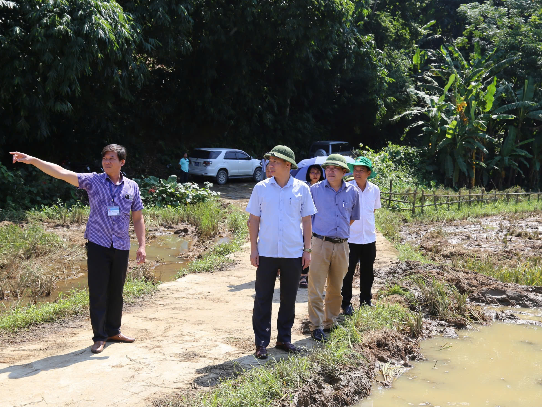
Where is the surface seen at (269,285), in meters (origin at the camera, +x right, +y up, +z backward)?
(-0.01, -0.73, -5.09)

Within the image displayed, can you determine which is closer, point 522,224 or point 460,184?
point 522,224

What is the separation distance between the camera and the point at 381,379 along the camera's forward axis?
17.2 feet

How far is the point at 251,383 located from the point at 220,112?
2159cm

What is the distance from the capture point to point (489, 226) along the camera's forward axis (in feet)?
48.4

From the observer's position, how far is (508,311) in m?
7.67

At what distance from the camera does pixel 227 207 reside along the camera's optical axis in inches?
666

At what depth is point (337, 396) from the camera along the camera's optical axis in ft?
15.4

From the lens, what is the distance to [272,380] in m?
4.31

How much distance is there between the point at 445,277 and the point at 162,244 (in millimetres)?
6127

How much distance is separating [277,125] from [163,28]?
31.8ft

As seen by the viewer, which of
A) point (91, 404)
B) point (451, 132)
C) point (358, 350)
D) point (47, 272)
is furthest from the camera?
point (451, 132)

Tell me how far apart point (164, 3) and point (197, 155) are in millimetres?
6402

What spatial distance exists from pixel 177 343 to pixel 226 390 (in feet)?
4.85

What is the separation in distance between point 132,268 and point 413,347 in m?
4.66

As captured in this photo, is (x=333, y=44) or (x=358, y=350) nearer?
(x=358, y=350)

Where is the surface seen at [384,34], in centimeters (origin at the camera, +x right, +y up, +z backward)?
(599, 892, -3036)

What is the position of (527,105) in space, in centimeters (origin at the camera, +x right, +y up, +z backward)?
(1024, 391, -2335)

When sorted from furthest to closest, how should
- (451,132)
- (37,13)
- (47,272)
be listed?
(451,132) > (37,13) > (47,272)

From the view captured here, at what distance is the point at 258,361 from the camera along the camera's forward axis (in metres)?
4.92

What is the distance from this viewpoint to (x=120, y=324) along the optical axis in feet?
18.5

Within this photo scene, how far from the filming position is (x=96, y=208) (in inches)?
204

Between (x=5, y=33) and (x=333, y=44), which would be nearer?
(x=5, y=33)
